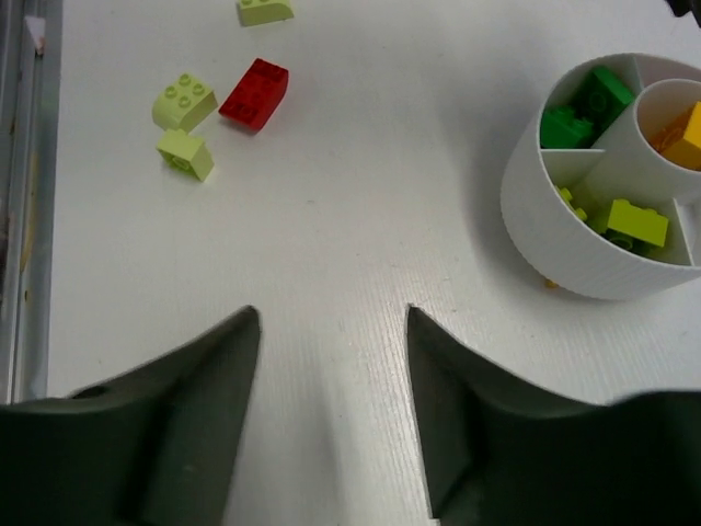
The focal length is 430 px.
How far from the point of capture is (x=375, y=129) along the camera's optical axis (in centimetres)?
36.7

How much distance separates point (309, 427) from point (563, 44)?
0.409 m

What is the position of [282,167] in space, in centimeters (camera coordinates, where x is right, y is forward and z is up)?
(-5.7, 35.4, 8.4)

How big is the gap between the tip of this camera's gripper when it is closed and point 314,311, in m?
0.166

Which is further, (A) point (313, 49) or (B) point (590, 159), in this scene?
(A) point (313, 49)

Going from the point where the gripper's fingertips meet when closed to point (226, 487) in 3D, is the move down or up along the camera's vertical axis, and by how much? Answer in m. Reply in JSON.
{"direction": "down", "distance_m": 0.040}

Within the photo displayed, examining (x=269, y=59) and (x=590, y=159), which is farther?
(x=269, y=59)

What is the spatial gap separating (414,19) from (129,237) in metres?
0.328

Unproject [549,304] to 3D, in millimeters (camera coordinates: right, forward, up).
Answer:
(148, 317, -26)

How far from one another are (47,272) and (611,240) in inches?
15.45

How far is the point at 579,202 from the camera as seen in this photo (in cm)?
28.2

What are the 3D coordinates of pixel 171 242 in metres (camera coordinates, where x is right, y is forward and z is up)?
(-0.139, 0.331, 0.021)

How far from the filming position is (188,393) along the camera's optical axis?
3.29 inches

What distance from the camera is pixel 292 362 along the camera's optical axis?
301 millimetres

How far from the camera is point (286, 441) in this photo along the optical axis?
284 mm

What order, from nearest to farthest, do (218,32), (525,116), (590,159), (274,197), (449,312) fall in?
(590,159) < (449,312) < (274,197) < (525,116) < (218,32)

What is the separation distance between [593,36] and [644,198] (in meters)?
0.248

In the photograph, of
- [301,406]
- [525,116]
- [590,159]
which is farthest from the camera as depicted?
[525,116]

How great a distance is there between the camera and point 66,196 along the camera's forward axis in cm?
34.4

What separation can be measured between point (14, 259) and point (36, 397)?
11.2 centimetres

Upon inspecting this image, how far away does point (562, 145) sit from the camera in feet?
0.948

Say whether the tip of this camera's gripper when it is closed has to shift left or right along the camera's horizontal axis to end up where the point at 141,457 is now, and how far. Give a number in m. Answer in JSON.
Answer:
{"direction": "left", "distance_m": 0.026}

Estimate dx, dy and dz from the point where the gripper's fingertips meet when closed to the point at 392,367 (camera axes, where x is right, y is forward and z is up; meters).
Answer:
(0.036, 0.152, -0.052)

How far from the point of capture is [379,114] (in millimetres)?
372

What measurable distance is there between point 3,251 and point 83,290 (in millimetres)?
78

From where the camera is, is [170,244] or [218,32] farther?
[218,32]

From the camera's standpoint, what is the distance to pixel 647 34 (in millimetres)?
407
